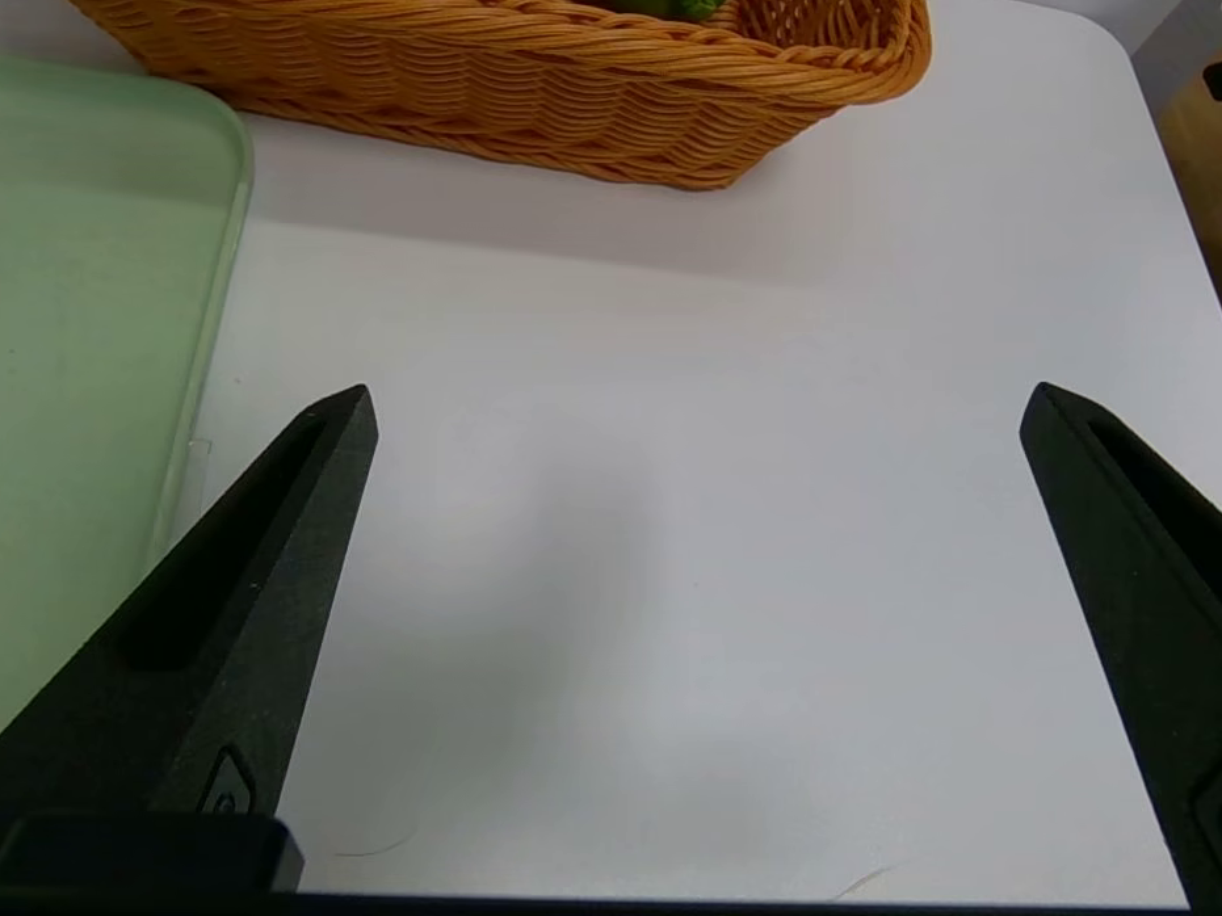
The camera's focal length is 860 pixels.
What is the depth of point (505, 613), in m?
0.25
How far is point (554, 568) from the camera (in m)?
0.26
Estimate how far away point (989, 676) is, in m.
0.28
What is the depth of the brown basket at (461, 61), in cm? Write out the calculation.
Real size: about 25.0 cm
Edge pixels: (177, 80), (918, 80)
Size in pixels = 918 - 177 = 741 px
Depth = focal length * real size / size in pixels = 860 * 25.0 / 741 = 29.0 cm
